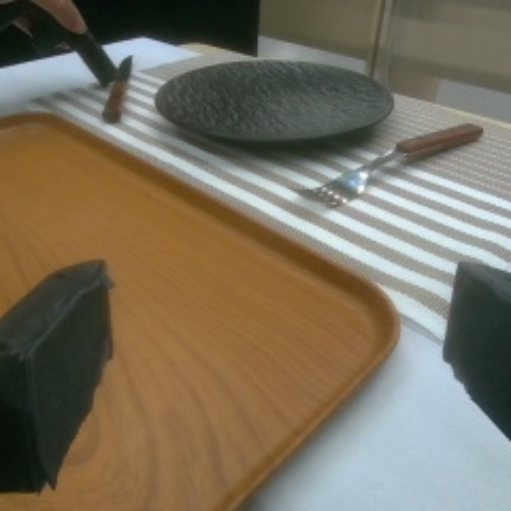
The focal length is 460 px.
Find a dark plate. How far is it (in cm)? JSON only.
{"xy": [254, 101], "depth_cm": 43.1}
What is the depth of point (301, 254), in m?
0.25
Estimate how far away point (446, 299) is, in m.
0.23
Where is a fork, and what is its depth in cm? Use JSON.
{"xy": [343, 188], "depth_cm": 31.8}
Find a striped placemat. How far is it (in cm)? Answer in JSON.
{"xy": [450, 209], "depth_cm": 30.0}
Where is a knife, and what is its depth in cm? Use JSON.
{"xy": [118, 90], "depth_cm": 47.9}
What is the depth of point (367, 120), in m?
0.37
